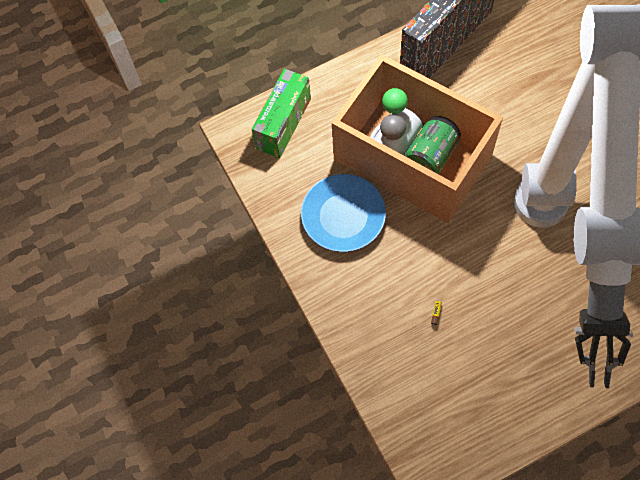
Say the depth of the box located at <281, 113>. (Unit: m) Number only.
=> 2.04
Say the depth of the spot at pixel <564, 245>. (Unit: m) Number only.
=> 1.99
Say the depth of the ball located at <393, 127>. (Unit: m) Number only.
=> 1.96
Say the depth of the jar located at <434, 143>. (Unit: m) Number only.
=> 1.99
